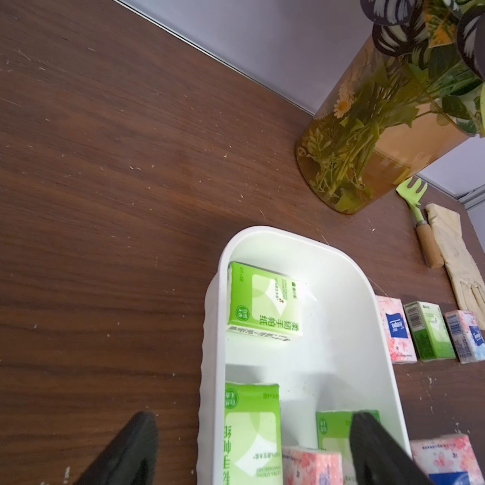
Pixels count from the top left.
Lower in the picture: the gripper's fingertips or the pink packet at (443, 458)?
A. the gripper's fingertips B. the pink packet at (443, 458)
B
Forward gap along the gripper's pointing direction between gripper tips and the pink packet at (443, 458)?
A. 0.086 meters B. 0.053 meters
A
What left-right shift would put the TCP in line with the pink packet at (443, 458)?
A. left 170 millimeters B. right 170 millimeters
B
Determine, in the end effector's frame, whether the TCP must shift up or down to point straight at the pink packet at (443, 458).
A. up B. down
B
